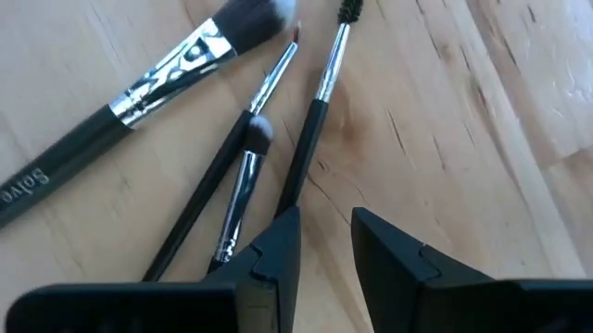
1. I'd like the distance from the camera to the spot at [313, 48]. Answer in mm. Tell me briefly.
113 millimetres.
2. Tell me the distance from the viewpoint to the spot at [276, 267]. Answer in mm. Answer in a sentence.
Its depth is about 63 millimetres.
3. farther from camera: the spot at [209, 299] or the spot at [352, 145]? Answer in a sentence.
I think the spot at [352, 145].
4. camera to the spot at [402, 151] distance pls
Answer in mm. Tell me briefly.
Roughly 116 millimetres from the viewpoint.
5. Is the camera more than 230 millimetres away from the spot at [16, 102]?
no
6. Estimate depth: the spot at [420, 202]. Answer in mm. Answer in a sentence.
That's 117 millimetres.
